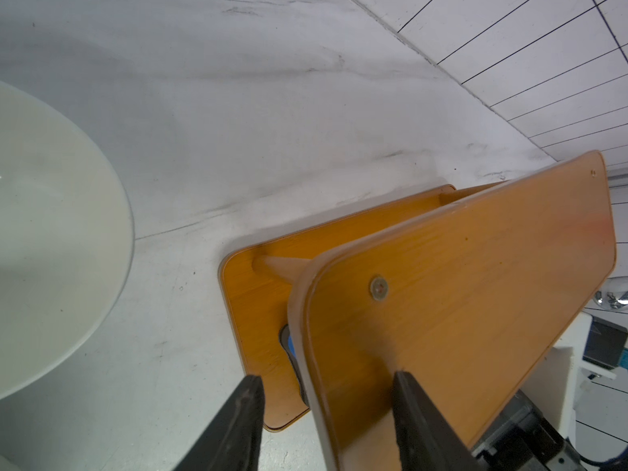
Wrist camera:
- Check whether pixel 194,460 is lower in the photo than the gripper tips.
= Yes.
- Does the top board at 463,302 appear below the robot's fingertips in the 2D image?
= No.
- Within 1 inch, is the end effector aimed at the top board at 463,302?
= No.
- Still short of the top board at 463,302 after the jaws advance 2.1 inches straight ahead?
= No.
